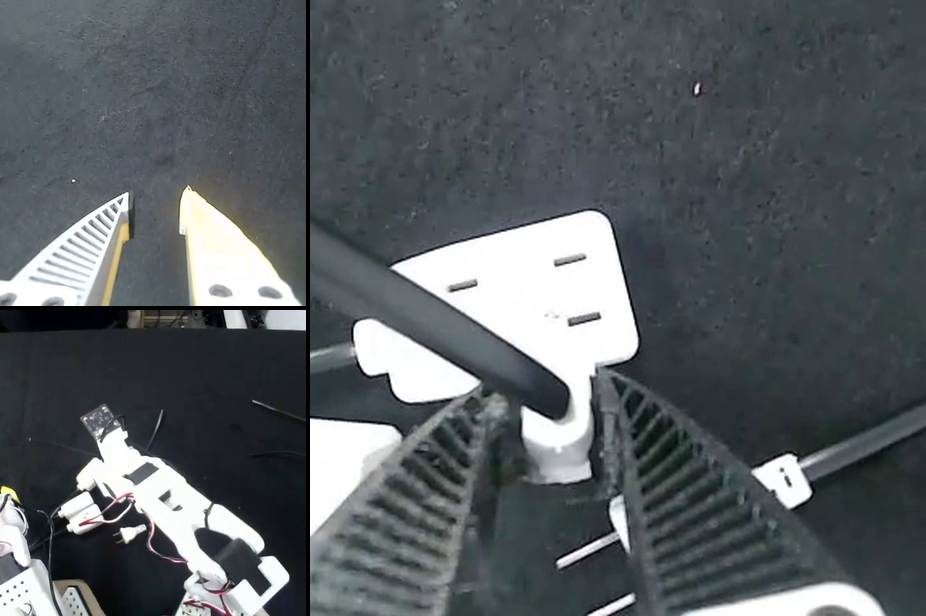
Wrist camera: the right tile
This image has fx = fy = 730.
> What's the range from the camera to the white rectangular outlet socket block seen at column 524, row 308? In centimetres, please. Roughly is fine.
14 centimetres
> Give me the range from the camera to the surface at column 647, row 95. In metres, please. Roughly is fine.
0.16 metres
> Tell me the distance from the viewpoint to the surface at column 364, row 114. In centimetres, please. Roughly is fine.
17 centimetres
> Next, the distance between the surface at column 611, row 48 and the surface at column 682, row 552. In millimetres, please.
115 millimetres
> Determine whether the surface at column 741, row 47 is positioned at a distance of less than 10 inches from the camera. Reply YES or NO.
YES
